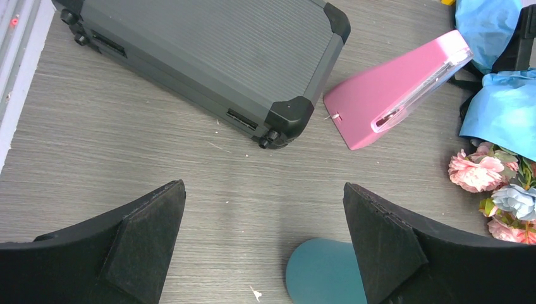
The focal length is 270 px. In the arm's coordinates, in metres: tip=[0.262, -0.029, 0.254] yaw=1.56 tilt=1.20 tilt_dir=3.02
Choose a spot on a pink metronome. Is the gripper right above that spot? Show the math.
Pink metronome: at (369, 102)
Where the gripper would land: (218, 218)
Offset right in the image ~ 0.194 m
Offset up in the image ~ 0.155 m
Image right, in the arm's axes = (cos(yaw), sin(yaw)) = (cos(1.56), sin(1.56)) = (0.011, 1.000)
Image up, in the arm's axes = (-sin(yaw), cos(yaw)) = (-1.000, 0.011)
Move = offset right * image right + offset up * image up = 0.194 * (0.011, 1.000) + 0.155 * (-1.000, 0.011) = (-0.153, 0.196) m
Goal = tip + move = (0.262, -0.029) + (-0.153, 0.196) = (0.109, 0.167) m
Distance to move = sqrt((-0.153)**2 + 0.196**2) = 0.249 m
Lined up (within 0.02 m)? 0.249 >= 0.02, so no
